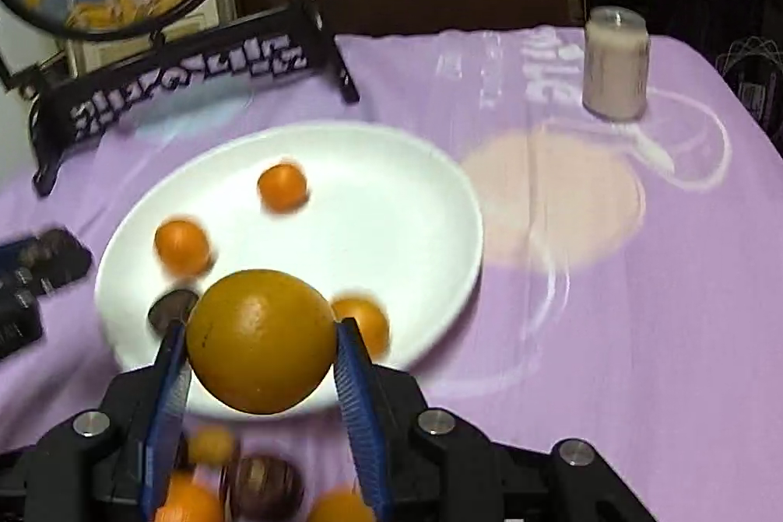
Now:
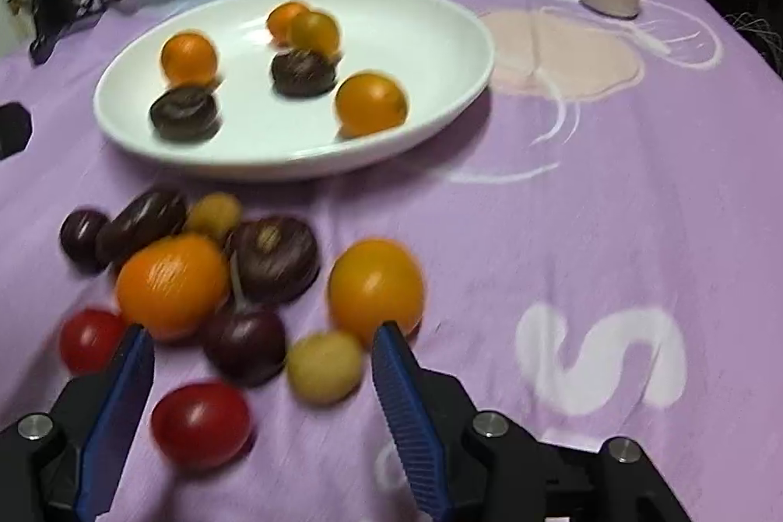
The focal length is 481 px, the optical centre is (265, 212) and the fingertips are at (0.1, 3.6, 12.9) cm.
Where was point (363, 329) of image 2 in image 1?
out of view
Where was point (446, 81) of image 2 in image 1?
[430, 290]
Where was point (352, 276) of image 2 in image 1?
out of view
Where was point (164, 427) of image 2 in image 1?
out of view
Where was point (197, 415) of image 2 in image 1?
out of view
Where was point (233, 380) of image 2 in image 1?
out of view
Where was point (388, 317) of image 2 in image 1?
out of view
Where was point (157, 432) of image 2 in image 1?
out of view
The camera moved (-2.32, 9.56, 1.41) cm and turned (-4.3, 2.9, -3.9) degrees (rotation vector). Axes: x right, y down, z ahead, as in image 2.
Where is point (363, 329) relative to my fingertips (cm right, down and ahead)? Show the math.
Same point in image 1: out of view, so can't triangulate
Depth ~ 15.3 cm
Right of the camera ~ 3.2 cm
Down from the camera ~ 3.9 cm
From the fingertips = (right, down, depth) - fingertips = (3.2, 3.9, 15.3) - (0.1, 3.6, 12.9) = (3.1, 0.3, 2.4) cm
If I closed now, would that point be between the fingertips? no
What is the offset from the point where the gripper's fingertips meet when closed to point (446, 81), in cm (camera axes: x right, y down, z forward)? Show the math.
Same point in image 1: (430, 290)
Lens distortion: too large to triangulate
Depth ~ 27.1 cm
Right of the camera ~ 11.0 cm
Down from the camera ~ -8.0 cm
From the fingertips = (right, down, depth) - fingertips = (11.0, -8.0, 27.1) - (0.1, 3.6, 12.9) = (10.9, -11.6, 14.2) cm
If I closed now, would that point be between the fingertips? no
